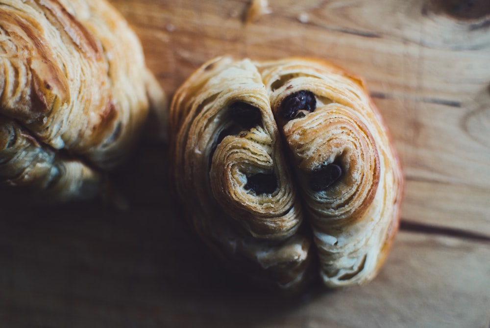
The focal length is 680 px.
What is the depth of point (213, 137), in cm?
22.5
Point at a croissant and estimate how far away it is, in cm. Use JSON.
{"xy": [285, 170], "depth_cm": 21.9}
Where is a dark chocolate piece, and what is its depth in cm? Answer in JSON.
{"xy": [325, 177], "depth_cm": 21.4}
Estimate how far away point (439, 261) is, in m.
0.267
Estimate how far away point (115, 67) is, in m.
0.243
